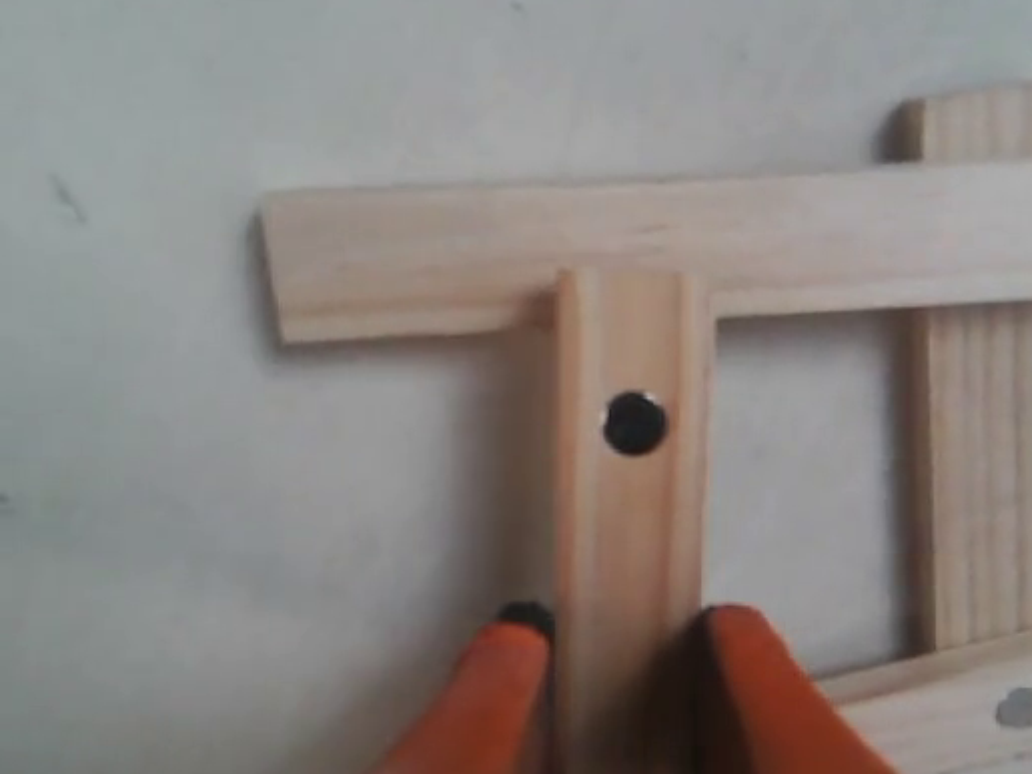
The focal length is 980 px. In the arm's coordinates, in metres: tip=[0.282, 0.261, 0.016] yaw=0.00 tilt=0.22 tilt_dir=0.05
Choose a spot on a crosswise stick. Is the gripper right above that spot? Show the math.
Crosswise stick: pixel (698, 247)
Going straight down, the gripper lands at: (630, 676)
Offset right in the image ≈ 0.011 m
Offset up in the image ≈ 0.049 m
Image right, in the arm's axes = (cos(yaw), sin(yaw)) = (cos(0.00), sin(0.00)) = (1.000, 0.000)
Image up, in the arm's axes = (-sin(yaw), cos(yaw)) = (0.000, 1.000)
Move = offset right × image right + offset up × image up = 0.011 × (1.000, 0.000) + 0.049 × (0.000, 1.000) = (0.011, 0.049) m
New position = tip + move = (0.282, 0.261) + (0.011, 0.049) = (0.293, 0.310) m
Length of the move = √(0.011² + 0.049²) = 0.050 m
Lined up (within 0.02 m)? 0.050 ≥ 0.02, so no
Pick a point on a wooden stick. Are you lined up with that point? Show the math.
Wooden stick: pixel (634, 476)
Going straight down, the gripper lands at: (630, 676)
Offset right in the image ≈ -0.001 m
Offset up in the image ≈ 0.027 m
Image right, in the arm's axes = (cos(yaw), sin(yaw)) = (cos(0.00), sin(0.00)) = (1.000, 0.000)
Image up, in the arm's axes = (-sin(yaw), cos(yaw)) = (0.000, 1.000)
Move = offset right × image right + offset up × image up = -0.001 × (1.000, 0.000) + 0.027 × (0.000, 1.000) = (-0.001, 0.027) m
New position = tip + move = (0.282, 0.261) + (-0.001, 0.027) = (0.281, 0.288) m
Length of the move = √((-0.001)² + 0.027²) = 0.027 m
Lined up (within 0.02 m)? 0.027 ≥ 0.02, so no
